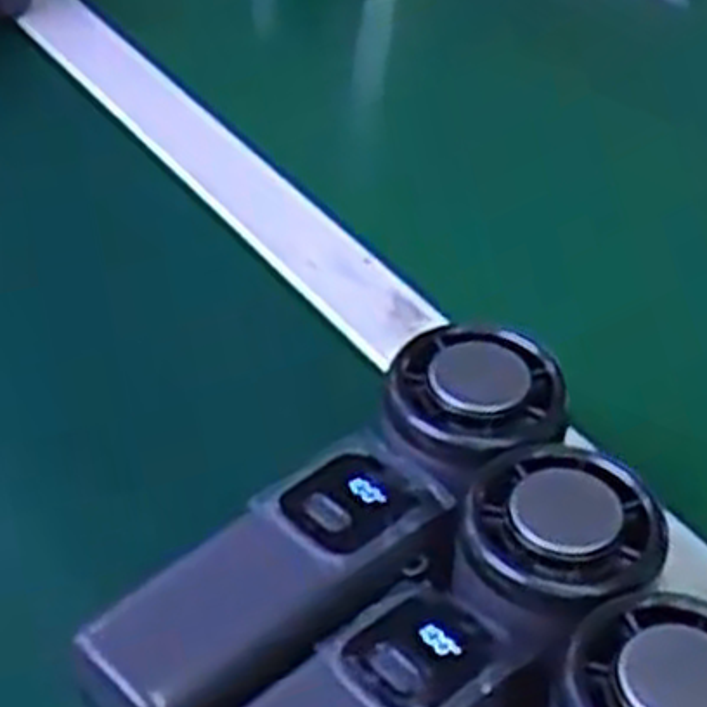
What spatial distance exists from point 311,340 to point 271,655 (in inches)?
8.54

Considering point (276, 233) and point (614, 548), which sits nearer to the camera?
point (614, 548)

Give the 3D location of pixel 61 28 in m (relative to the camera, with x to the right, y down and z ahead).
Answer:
(-0.151, -0.168, 0.693)

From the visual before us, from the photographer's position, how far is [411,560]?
0.384 meters

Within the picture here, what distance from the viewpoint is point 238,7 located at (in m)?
0.880

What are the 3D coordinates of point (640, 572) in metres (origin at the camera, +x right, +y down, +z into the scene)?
(0.075, 0.057, 0.357)

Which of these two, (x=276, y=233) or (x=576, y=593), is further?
(x=276, y=233)

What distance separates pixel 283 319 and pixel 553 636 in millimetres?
236

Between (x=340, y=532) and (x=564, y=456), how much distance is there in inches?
2.61

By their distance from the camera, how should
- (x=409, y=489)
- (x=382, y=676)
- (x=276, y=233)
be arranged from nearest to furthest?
1. (x=382, y=676)
2. (x=409, y=489)
3. (x=276, y=233)

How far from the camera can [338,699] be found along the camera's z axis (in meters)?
0.338

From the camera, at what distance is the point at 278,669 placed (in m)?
0.348

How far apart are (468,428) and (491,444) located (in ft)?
0.040

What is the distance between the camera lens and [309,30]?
92.8 centimetres

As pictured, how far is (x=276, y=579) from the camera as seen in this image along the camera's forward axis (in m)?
0.370

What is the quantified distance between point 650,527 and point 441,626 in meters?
0.063

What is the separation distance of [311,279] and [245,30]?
0.420 meters

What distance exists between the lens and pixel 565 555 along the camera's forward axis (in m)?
0.358

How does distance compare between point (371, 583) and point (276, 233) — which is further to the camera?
point (276, 233)

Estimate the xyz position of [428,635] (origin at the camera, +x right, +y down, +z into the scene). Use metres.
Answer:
(0.019, 0.073, 0.352)

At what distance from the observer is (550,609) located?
0.356m

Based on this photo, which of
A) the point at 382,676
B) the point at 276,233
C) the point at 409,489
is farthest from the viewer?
the point at 276,233

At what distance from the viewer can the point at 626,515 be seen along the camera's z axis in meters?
0.366
